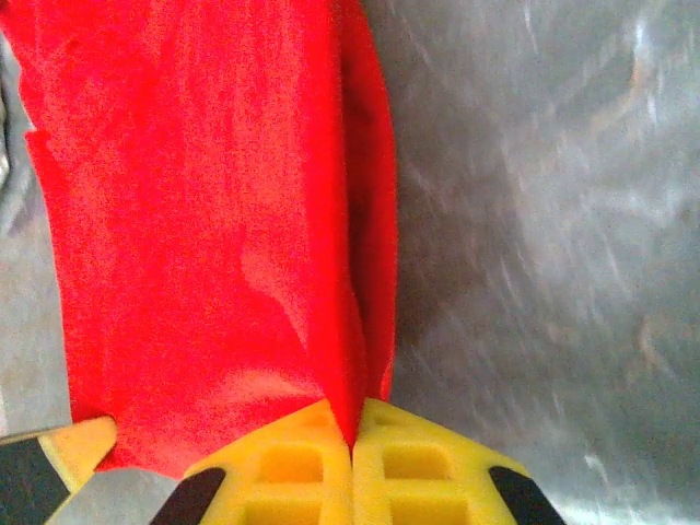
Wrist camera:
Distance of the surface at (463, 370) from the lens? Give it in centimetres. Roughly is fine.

approx. 11 centimetres

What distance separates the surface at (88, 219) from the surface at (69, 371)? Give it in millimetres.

approx. 106 millimetres

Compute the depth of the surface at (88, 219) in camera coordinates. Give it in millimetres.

approx. 245 millimetres

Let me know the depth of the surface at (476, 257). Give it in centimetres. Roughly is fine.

approx. 11 centimetres

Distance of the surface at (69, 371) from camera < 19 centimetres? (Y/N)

N

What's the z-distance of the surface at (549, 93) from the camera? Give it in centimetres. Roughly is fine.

approx. 9 centimetres

